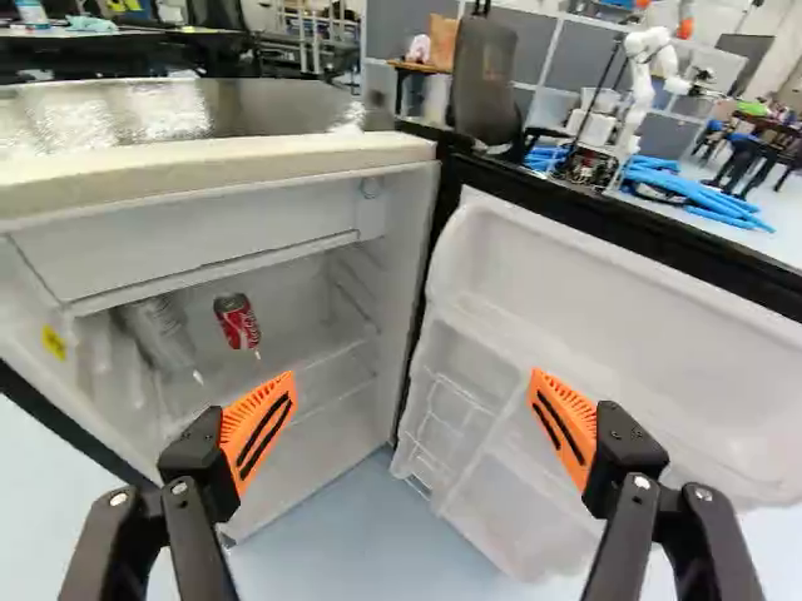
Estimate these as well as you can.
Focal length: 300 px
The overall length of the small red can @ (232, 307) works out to 11.2 centimeters.
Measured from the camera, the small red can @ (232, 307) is 51.5 centimeters away.
